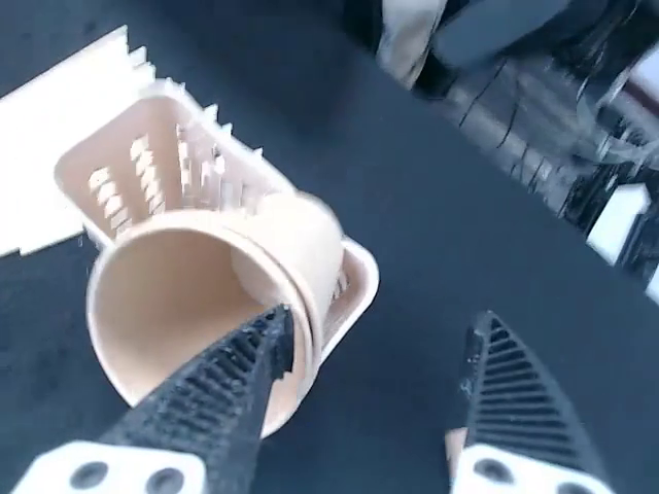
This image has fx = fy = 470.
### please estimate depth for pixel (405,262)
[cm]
Approx. 39.0 cm.

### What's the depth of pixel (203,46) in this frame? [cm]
Approx. 41.3 cm.

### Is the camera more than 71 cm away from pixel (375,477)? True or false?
False.

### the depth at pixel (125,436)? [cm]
Approx. 8.4 cm.

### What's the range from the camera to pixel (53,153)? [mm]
Approx. 357 mm.

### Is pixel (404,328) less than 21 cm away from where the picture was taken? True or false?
False.

